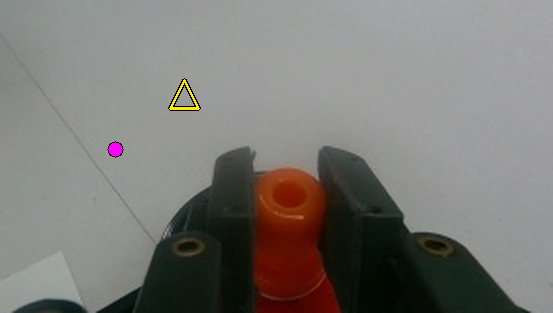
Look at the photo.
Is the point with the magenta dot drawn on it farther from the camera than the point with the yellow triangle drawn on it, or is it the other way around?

The point with the yellow triangle drawn on it.

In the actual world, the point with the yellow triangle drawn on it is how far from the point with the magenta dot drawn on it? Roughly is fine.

0.04 metres.

